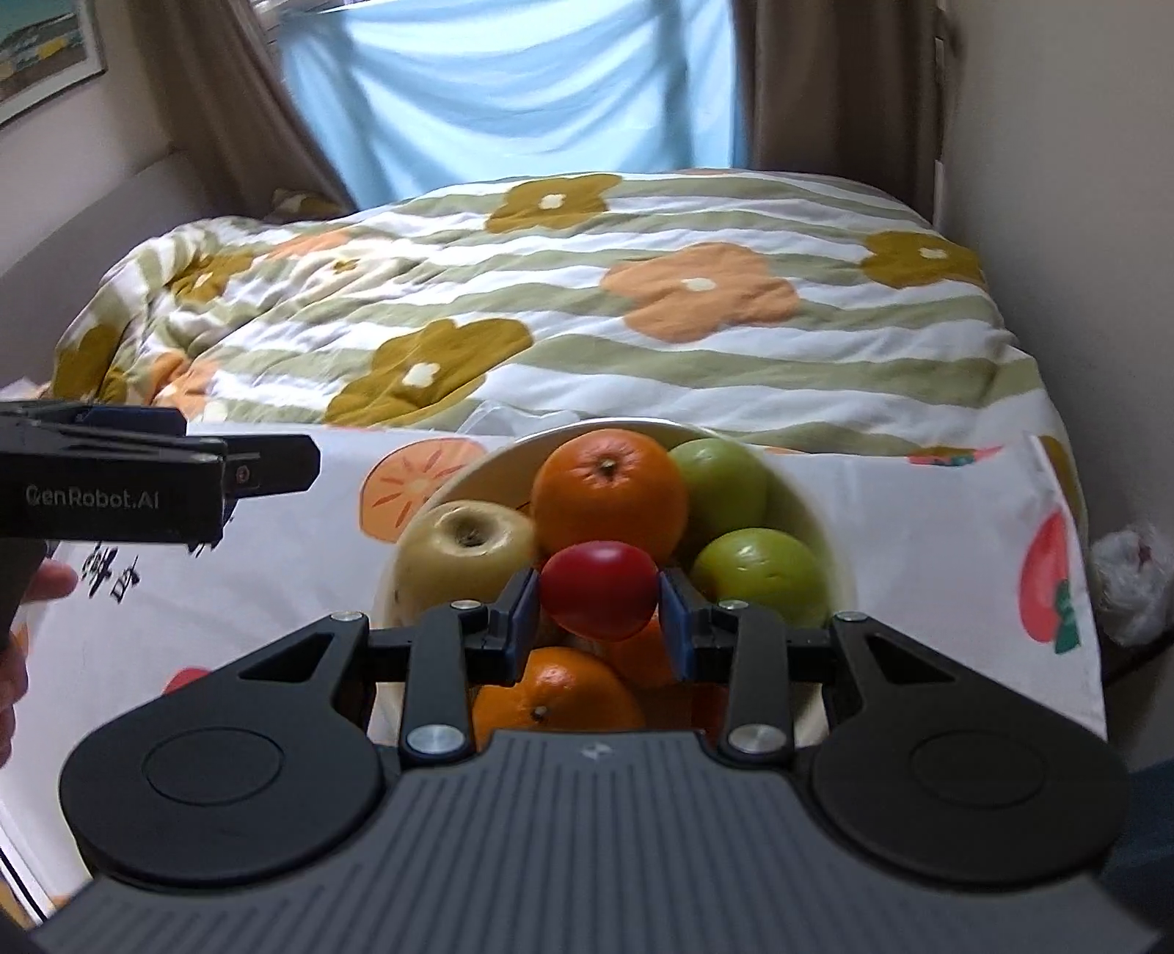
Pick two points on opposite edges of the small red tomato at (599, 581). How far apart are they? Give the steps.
Physical size ≈ 2.6 cm
Edge pixels: (599, 541), (599, 640)
Size in the image = 640 - 541 = 99 px
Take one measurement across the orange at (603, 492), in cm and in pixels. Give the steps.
Physical size ≈ 5.7 cm
Edge pixels: (532, 486), (686, 500)
Size in the image = √((686 - 532)² + (500 - 486)²) = 155 px
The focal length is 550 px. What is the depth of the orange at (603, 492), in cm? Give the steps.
Depth = focal length × physical size / size in the image = 550 × 5.7 / 155 = 20.2 cm
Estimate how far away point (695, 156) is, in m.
1.348
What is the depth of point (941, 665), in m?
0.070
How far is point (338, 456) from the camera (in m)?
0.346
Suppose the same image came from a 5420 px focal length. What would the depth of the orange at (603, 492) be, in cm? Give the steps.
Depth = focal length × physical size / size in the image = 5420 × 5.7 / 155 = 199.3 cm
